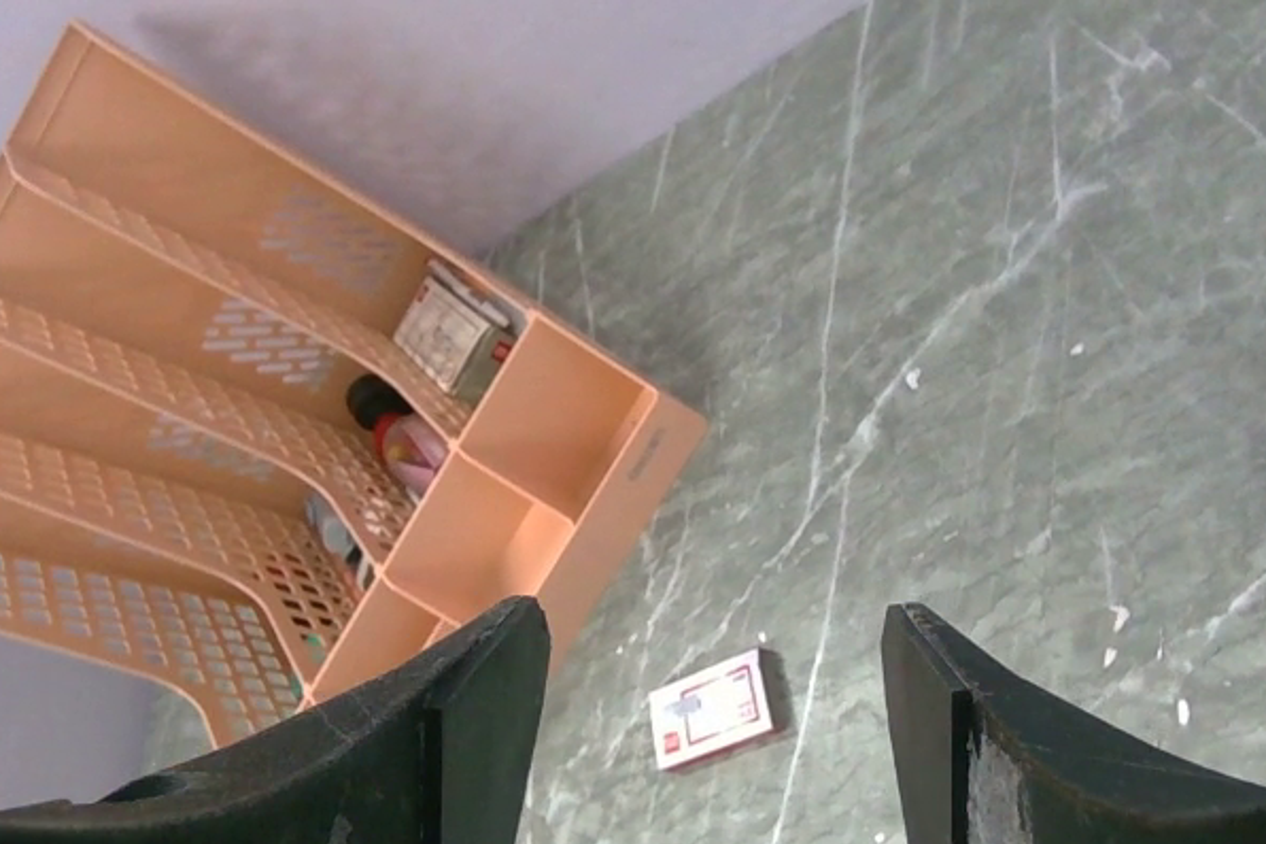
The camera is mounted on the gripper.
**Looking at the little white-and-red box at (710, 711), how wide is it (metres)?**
0.039 metres

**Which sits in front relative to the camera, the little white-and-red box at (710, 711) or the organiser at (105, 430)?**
the little white-and-red box

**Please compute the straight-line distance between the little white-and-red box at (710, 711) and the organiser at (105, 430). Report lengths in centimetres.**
46.3 centimetres

